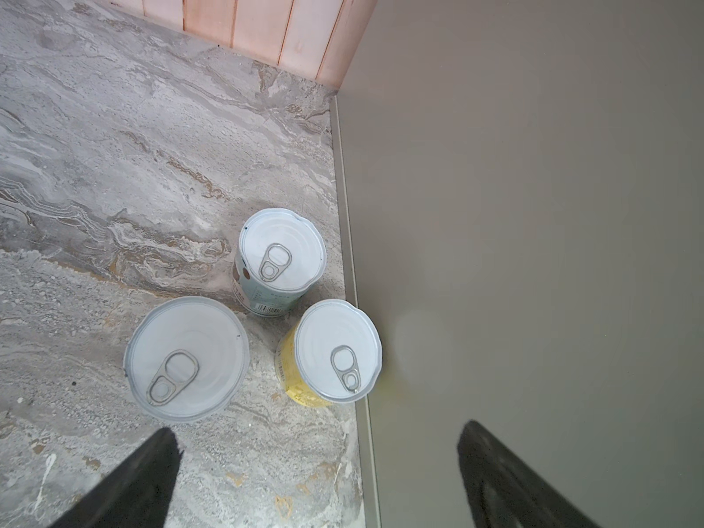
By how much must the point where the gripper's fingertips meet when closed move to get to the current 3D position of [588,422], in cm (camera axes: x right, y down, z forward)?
(10.6, 0.6, 3.7)

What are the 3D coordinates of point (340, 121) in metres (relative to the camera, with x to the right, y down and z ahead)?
(-0.018, -0.179, 0.404)

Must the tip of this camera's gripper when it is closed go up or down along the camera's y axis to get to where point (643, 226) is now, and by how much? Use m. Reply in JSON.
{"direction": "up", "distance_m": 0.066}

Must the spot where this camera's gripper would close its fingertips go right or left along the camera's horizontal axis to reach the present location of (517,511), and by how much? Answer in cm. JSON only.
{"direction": "right", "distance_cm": 4.9}

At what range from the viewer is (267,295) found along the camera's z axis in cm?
23.5

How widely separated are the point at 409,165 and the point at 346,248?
0.118 metres

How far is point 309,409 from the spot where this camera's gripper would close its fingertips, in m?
0.184

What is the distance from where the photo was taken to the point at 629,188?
127 mm

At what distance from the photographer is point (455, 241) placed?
202 mm

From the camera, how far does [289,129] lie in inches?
15.35

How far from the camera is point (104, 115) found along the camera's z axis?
11.02 inches

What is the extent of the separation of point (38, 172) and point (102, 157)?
50 mm

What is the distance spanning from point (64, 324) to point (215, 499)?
0.550ft

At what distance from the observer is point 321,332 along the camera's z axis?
0.231 m

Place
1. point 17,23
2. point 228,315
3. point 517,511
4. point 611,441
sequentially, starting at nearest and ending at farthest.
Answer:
point 517,511, point 611,441, point 228,315, point 17,23

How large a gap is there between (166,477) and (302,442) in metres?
0.187

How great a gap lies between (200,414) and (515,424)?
0.574 feet

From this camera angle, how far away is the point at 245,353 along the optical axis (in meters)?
0.197

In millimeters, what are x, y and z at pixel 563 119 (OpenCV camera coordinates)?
(97, -62, 152)

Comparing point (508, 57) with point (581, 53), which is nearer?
point (581, 53)

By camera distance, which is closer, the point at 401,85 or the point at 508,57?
the point at 508,57

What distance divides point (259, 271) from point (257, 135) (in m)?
0.210

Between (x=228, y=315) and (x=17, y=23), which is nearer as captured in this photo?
(x=228, y=315)

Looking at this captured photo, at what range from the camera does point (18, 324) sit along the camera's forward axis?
0.187 m

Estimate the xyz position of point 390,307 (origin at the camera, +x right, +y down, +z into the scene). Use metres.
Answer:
(0.031, 0.035, 0.256)

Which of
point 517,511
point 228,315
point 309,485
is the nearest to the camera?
point 517,511

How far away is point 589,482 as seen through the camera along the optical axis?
0.414 ft
